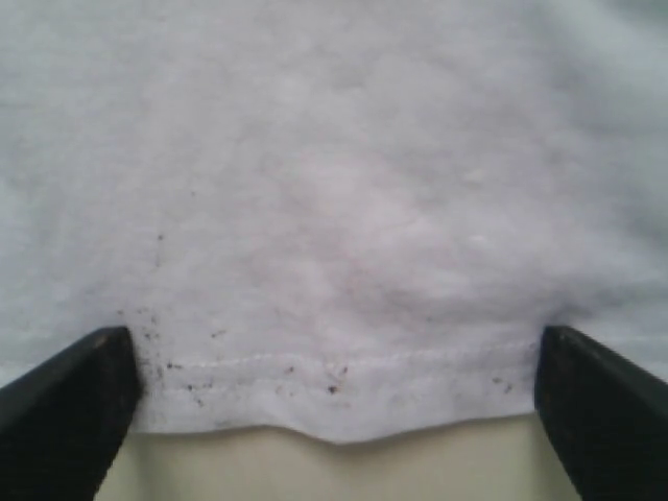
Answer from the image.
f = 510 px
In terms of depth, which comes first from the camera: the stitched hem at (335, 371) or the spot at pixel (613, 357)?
The spot at pixel (613, 357), I think.
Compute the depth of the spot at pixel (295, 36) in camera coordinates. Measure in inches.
About 4.0 in from the camera.
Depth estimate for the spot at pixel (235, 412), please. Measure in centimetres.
Close to 12.4 cm.
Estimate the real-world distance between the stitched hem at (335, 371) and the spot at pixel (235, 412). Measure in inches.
That's roughly 1.0 in.
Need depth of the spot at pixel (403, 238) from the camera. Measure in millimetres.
Approximately 114 mm.
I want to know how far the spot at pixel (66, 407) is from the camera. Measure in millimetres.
Approximately 92 mm.
